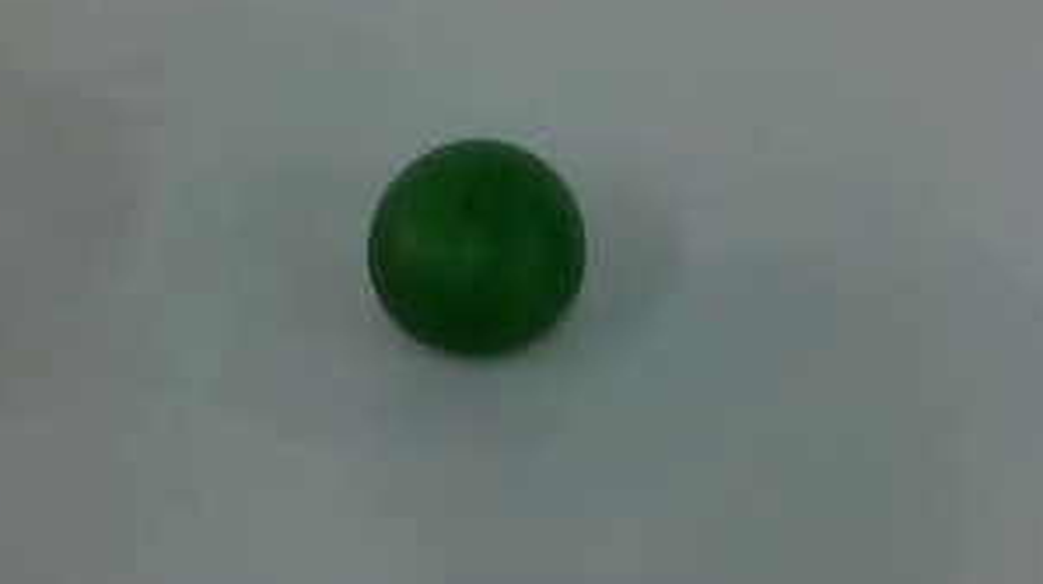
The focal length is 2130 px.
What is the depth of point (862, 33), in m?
0.483
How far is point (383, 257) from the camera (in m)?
0.431
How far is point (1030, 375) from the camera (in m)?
0.443
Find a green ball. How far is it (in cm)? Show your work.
Location: (474, 232)
Edge pixels: (369, 248), (582, 248)
Size in pixels = 582 - 369 = 213 px
Physical size ≈ 4.3 cm
Depth = focal length × physical size / size in pixels = 2130 × 4.3 / 213 = 43.0 cm
